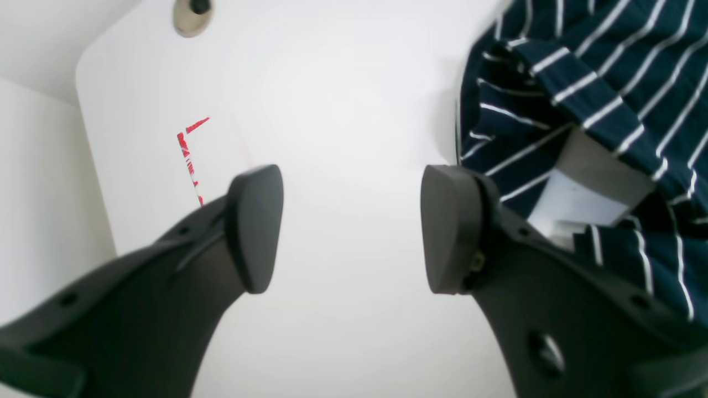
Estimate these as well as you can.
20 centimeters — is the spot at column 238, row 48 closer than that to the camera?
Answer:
no
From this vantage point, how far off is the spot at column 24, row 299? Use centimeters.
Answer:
42.8 centimeters
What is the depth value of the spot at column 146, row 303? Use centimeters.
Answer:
6.0 centimeters
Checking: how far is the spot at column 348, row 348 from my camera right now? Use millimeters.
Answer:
292 millimeters
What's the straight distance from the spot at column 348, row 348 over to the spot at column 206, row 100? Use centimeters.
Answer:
33.5 centimeters
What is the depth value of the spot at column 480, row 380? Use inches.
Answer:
10.0 inches
